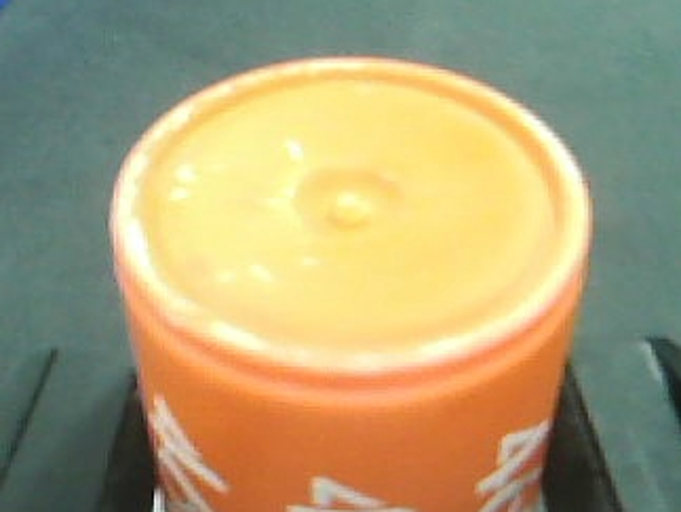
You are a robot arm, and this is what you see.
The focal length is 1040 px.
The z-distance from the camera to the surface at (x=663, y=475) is 3.6 inches.
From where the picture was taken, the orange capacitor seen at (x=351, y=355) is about 3.2 inches away.
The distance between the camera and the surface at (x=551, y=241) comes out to 3.5 inches.
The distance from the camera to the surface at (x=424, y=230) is 3.6 inches.
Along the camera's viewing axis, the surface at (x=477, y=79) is 23.5 inches out.
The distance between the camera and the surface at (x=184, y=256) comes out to 3.4 inches.
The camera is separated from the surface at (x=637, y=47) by 26.5 inches.
